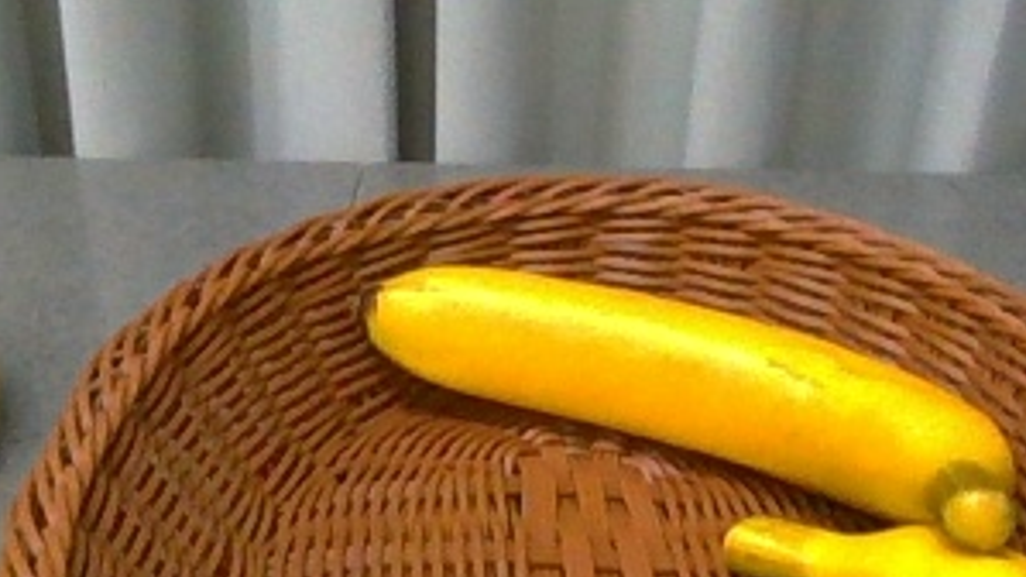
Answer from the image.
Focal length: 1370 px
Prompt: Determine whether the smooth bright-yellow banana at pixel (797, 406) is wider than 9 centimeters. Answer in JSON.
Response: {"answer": false}

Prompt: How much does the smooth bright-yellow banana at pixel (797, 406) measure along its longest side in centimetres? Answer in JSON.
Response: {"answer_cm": 17.8}

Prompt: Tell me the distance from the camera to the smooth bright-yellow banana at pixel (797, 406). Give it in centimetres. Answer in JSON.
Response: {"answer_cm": 35.9}

